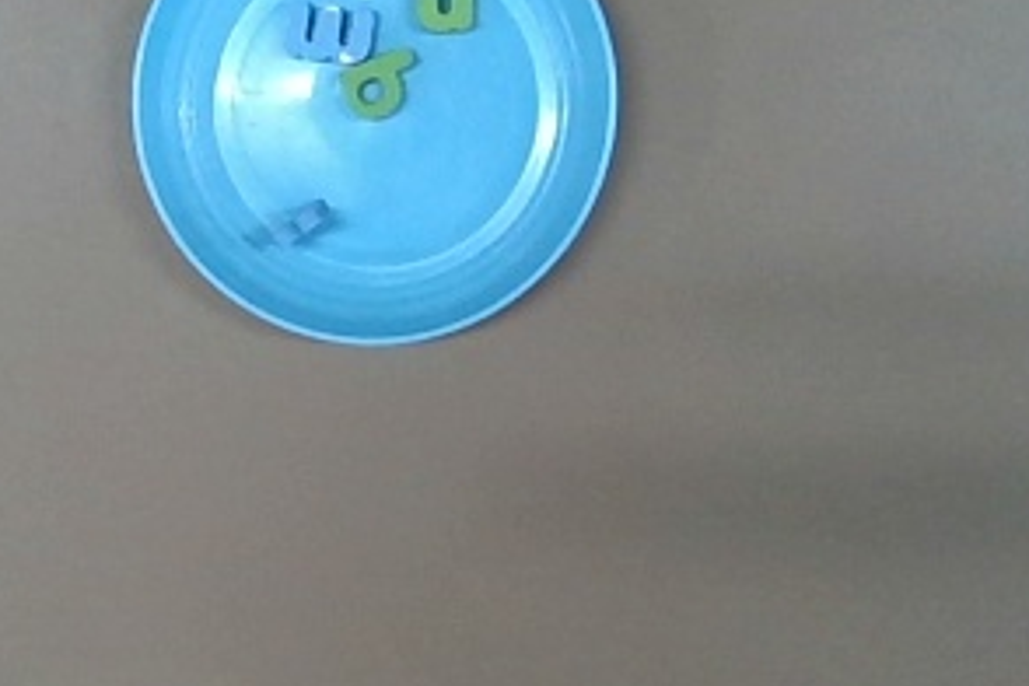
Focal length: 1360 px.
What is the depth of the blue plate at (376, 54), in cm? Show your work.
Physical span ≈ 19.8 cm
Opposite edges: (134, 101), (614, 101)
Span in pixels = 614 - 134 = 480 px
Depth = focal length · physical span / span in pixels = 1360 · 19.8 / 480 = 56.1 cm
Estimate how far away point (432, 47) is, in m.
0.569
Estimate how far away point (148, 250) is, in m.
0.596
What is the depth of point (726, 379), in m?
0.585
